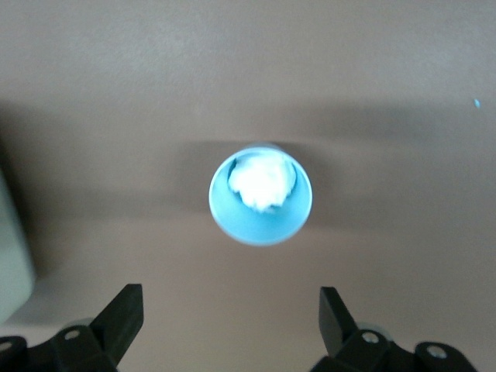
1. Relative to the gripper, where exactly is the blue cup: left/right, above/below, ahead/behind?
1.0 cm to the right, 2.2 cm up, 9.8 cm forward
